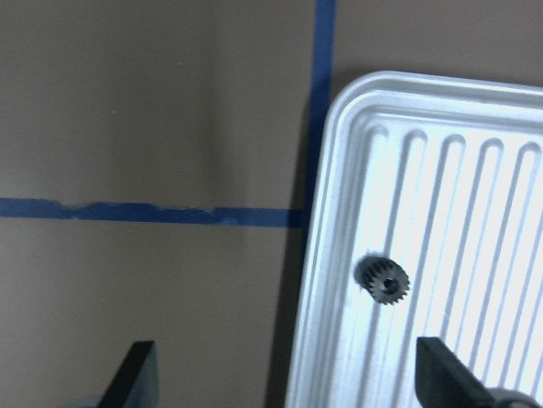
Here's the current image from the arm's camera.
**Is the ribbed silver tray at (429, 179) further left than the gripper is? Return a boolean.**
False

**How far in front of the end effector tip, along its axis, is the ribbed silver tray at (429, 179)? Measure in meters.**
~0.063 m

